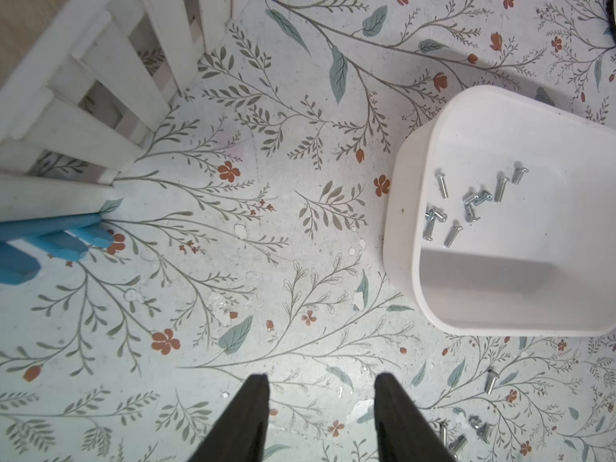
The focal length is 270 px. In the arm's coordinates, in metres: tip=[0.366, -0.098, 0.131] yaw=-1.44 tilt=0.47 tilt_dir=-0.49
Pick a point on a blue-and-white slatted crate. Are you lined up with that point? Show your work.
Blue-and-white slatted crate: pixel (66, 123)
Spot straight below the gripper: (281, 289)
Offset right in the picture: about -0.090 m
Offset up in the picture: about 0.090 m
Picture right, in the arm's axes = (cos(yaw), sin(yaw)) = (cos(-1.44), sin(-1.44)) = (0.130, -0.991)
Picture up, in the arm's axes = (-sin(yaw), cos(yaw)) = (0.991, 0.130)
Move = offset right * picture right + offset up * picture up = -0.090 * (0.130, -0.991) + 0.090 * (0.991, 0.130) = (0.077, 0.101) m
New position = tip + move = (0.366, -0.098) + (0.077, 0.101) = (0.443, 0.003) m
Distance to move = sqrt(0.077^2 + 0.101^2) = 0.127 m
Lined up (within 0.02 m)? 0.127 >= 0.02, so no
